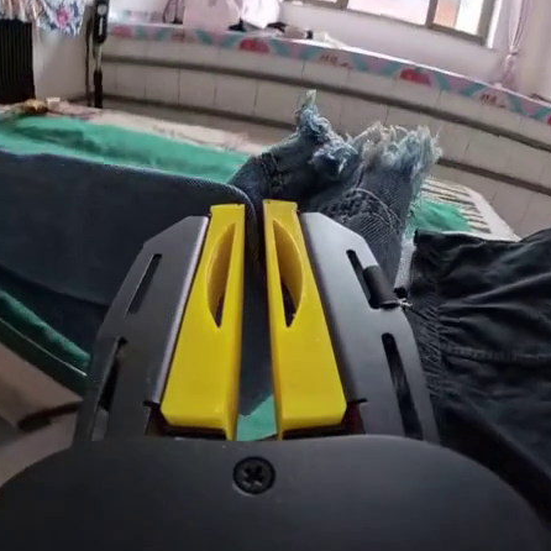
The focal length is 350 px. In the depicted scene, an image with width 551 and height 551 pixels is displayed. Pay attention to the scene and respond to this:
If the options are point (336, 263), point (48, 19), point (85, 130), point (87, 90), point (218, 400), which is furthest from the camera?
point (87, 90)

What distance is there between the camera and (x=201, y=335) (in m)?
0.078

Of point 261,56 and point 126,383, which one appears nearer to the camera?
point 126,383

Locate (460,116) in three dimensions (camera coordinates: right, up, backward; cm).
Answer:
(88.7, 71.3, -138.8)

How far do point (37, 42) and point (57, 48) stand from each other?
0.176 metres

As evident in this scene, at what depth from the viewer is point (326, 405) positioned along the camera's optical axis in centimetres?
6.7

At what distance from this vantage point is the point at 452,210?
33.55 inches

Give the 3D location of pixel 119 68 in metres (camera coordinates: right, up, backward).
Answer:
(-0.904, 1.146, -1.616)

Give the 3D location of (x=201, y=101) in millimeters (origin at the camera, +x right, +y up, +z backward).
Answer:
(-394, 908, -1654)

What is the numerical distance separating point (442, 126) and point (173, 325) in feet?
5.686

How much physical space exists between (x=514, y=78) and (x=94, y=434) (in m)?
3.988

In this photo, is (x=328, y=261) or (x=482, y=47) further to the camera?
(x=482, y=47)

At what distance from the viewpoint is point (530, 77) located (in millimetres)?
2524

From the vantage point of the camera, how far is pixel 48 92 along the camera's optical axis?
1462 mm

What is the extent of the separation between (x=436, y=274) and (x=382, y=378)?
49.3 cm

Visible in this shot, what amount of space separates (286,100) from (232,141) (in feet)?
2.119

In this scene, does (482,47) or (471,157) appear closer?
(471,157)

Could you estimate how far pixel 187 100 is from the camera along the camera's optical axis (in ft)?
5.463

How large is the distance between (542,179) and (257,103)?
1550mm

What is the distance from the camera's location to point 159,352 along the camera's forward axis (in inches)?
2.88

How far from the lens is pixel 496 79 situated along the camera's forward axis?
2.699 metres

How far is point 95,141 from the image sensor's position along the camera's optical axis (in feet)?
2.953

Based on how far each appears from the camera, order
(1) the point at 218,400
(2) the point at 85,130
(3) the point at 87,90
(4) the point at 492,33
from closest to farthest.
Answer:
1. (1) the point at 218,400
2. (2) the point at 85,130
3. (3) the point at 87,90
4. (4) the point at 492,33
